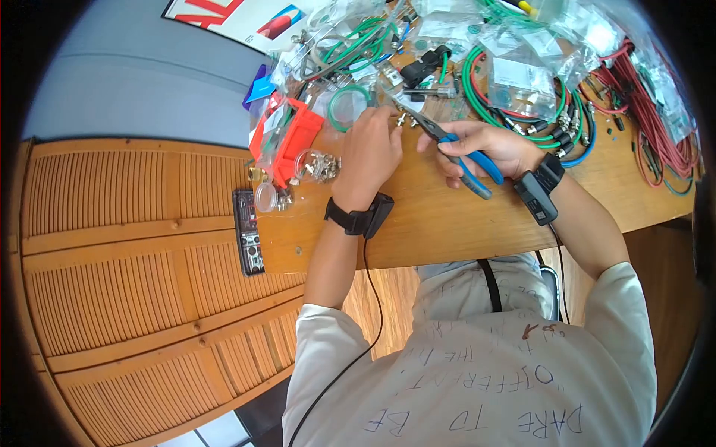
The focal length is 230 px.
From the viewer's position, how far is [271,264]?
0.57 meters

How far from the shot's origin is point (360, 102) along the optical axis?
38.4 cm

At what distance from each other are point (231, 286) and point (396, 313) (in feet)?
2.85

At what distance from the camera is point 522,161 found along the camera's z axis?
23.4 cm

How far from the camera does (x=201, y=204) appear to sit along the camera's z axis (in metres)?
0.79

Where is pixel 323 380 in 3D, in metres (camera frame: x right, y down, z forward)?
(-0.051, 0.192, 0.252)

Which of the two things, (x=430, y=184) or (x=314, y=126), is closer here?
(x=430, y=184)

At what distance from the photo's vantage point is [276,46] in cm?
41.3

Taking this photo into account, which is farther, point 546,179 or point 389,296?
point 389,296

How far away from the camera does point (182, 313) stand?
0.64 metres

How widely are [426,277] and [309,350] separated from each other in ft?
1.08

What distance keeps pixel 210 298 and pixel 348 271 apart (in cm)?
76.2

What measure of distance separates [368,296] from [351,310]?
0.18m

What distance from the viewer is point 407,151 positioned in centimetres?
36.9

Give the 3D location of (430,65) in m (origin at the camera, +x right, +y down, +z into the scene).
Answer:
(0.115, -0.281, 0.299)

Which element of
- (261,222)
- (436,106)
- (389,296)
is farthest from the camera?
(389,296)

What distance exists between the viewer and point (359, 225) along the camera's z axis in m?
0.31

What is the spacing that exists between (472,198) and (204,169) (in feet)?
3.29

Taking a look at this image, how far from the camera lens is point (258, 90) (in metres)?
0.53

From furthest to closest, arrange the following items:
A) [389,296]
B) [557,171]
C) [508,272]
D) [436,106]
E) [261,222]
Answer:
[389,296] > [261,222] > [508,272] > [436,106] > [557,171]

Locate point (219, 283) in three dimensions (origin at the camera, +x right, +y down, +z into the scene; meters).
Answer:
(-0.602, 0.218, 0.822)

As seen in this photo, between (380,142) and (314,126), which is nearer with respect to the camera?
(380,142)

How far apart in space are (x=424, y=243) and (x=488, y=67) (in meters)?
0.32
